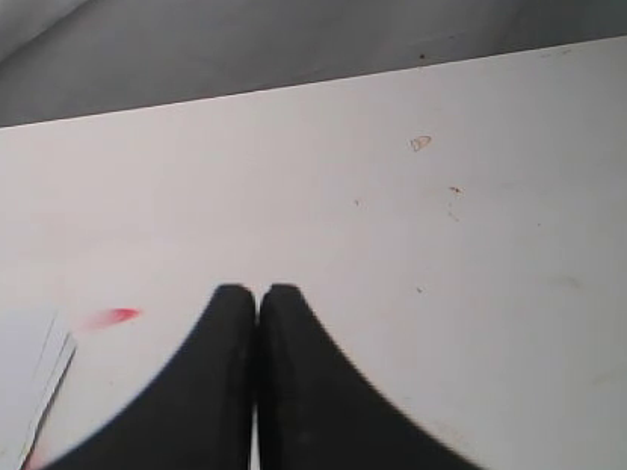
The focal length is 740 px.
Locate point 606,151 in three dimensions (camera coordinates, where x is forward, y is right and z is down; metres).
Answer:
(0.505, 0.190, -0.055)

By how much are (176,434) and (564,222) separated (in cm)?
41.1

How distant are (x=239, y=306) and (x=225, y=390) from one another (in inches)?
0.99

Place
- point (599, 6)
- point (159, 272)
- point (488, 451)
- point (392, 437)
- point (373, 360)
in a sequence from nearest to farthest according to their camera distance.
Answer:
point (392, 437) < point (488, 451) < point (373, 360) < point (159, 272) < point (599, 6)

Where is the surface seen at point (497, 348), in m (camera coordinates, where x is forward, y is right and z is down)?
(0.381, 0.089, 0.055)

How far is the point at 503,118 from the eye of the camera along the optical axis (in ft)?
1.826

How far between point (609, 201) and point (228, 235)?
0.763 feet

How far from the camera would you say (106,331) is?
1.412ft

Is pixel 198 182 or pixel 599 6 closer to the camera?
pixel 198 182

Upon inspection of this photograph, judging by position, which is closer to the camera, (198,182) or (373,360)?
(373,360)

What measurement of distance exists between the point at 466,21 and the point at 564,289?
0.571 m

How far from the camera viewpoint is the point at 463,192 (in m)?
0.489

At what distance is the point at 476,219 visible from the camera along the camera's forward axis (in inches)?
18.31

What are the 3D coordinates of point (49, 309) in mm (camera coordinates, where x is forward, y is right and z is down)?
(452, -162, 46)

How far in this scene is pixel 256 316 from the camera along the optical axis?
106 mm

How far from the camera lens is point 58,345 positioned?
1.392ft

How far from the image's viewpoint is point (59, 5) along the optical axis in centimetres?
87.4

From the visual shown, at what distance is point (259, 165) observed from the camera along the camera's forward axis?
55.5cm

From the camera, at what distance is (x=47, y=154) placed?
2.050ft

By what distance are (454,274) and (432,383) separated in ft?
0.263

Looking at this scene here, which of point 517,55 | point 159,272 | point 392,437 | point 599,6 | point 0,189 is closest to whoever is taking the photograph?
point 392,437

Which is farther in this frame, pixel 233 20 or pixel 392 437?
pixel 233 20
